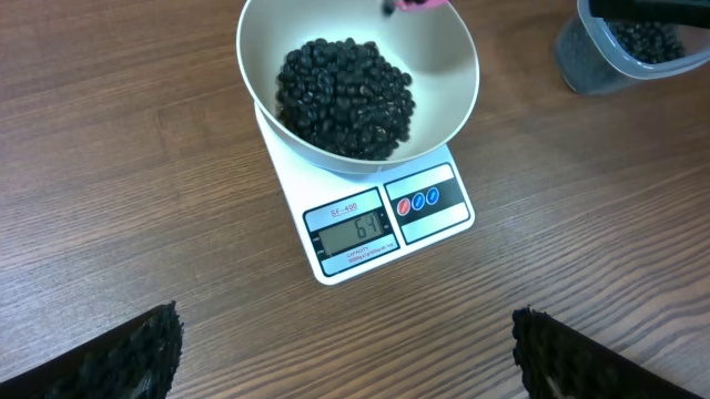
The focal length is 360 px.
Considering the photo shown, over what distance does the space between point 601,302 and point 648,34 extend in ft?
0.997

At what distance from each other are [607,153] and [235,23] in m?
0.414

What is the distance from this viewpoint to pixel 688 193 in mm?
400

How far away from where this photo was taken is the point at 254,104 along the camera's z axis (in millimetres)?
327

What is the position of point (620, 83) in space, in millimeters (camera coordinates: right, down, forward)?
(271, -120, 364)

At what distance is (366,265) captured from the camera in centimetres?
29.1

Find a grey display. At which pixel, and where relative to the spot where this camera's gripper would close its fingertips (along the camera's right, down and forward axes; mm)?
[355, 228], offset (0, -11, 198)

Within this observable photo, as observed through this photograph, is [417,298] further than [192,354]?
Yes

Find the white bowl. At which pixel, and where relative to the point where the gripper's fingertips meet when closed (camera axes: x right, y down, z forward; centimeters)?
(449,67), offset (7.5, -13.9, 18.8)

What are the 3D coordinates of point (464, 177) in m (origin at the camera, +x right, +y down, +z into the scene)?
(0.105, -0.022, 0.349)

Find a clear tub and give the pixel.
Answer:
[588, 60]

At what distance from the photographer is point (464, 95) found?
0.259 m

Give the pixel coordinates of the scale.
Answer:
[383,225]

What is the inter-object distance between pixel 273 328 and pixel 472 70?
245 mm

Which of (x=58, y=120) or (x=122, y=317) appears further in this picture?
(x=58, y=120)

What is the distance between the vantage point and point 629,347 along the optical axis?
335 millimetres

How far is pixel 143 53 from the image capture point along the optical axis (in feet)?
1.051

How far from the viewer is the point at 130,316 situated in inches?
10.34

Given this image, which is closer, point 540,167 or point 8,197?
point 8,197

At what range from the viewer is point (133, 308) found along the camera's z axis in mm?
264

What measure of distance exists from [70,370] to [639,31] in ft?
1.789
